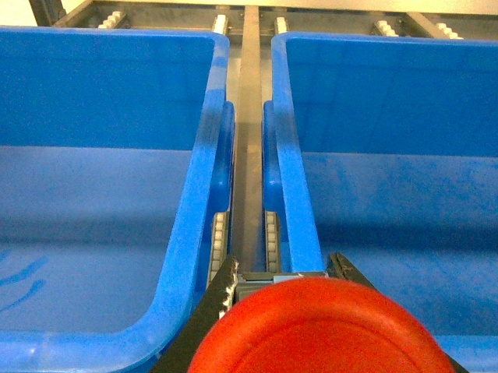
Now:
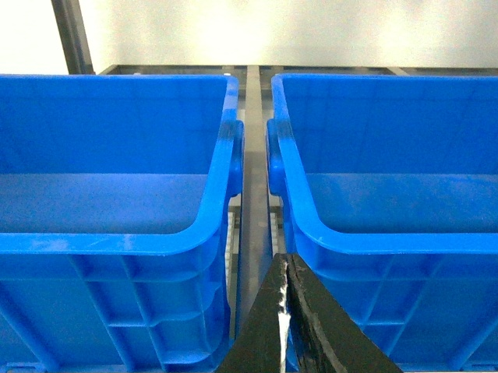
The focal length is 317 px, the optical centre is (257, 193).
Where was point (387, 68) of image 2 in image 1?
[407, 13]
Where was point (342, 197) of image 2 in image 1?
[349, 184]
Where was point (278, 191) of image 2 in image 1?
[274, 210]
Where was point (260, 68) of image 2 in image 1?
[260, 9]
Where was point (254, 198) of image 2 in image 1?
[247, 186]
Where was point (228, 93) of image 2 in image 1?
[215, 63]
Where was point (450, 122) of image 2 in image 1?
[486, 99]
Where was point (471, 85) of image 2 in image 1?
out of view
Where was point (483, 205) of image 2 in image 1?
out of view
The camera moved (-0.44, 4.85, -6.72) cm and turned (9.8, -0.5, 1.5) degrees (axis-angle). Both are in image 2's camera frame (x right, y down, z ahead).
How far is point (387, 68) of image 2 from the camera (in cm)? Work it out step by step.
In image 1: (407, 13)
Lens distortion: small
Corrected for the turn = (407, 13) rotated by (-9.8, 0.5, -1.5) degrees = (395, 75)
Shift in x = 395 - 387 = 8 px, too small to triangulate
Depth ≈ 101.1 cm
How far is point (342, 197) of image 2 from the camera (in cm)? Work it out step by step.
In image 1: (349, 184)
Lens distortion: small
Corrected for the turn = (349, 184) rotated by (-9.8, 0.5, -1.5) degrees = (353, 236)
Shift in y = 236 - 197 = 39 px
Pixels from centre = 236 - 193 = 43 px
Depth = (focal length · move down - pixels from centre · move ahead) / shift = (317 · 4.85 - 43 · (-6.72)) / 39 = (1537.45 - (-288.96)) / 39 = 1826.41 / 39 = 46.8 cm
